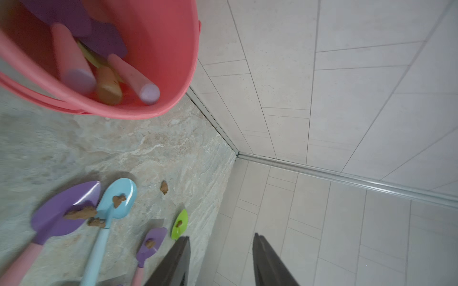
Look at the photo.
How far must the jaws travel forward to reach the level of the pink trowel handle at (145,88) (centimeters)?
13.2
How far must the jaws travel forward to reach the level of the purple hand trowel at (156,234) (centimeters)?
23.4
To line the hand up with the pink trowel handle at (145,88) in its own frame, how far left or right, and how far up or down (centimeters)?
left 8.9; up 6.4
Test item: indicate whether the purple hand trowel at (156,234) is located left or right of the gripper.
left
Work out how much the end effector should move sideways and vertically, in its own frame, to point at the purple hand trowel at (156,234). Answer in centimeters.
left 18.2; down 30.6
